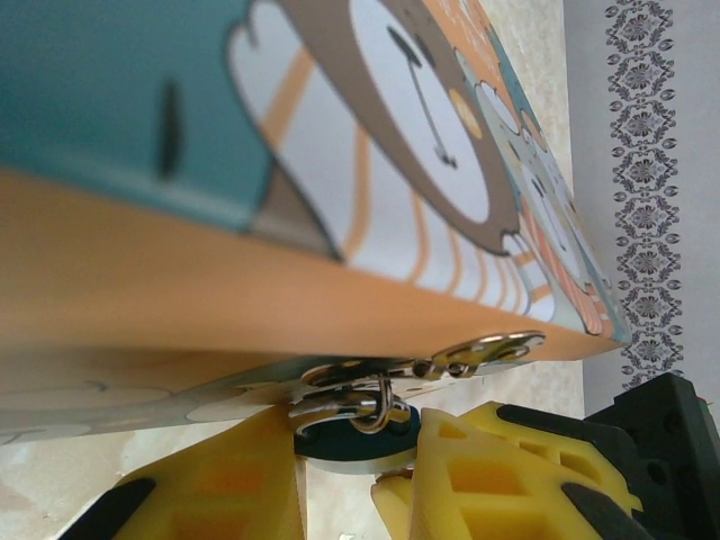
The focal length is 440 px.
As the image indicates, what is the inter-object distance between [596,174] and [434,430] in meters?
0.63

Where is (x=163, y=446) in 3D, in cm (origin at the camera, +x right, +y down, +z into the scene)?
(-5.7, 5.2, 13.3)

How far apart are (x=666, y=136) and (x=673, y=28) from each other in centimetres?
12.7

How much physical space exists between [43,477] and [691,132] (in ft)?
2.25

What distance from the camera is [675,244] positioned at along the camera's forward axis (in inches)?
21.93

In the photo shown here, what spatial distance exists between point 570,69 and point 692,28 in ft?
0.43

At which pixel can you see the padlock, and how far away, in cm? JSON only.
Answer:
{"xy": [358, 448], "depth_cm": 8.1}

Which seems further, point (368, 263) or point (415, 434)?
point (415, 434)

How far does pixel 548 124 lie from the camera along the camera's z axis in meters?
0.47

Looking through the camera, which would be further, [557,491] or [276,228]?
[557,491]

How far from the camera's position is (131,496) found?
0.06 m

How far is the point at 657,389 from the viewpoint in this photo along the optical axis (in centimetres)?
14.3

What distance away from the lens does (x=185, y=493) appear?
0.06 m

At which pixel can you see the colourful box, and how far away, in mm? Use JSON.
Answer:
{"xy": [338, 169], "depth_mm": 37}

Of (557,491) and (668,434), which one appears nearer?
(557,491)

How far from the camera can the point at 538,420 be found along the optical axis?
0.422 feet

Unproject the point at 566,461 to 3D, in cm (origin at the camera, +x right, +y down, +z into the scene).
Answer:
(6.0, 5.3, 12.3)

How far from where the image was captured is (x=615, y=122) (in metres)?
0.58

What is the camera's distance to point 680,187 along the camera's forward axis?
0.55 metres
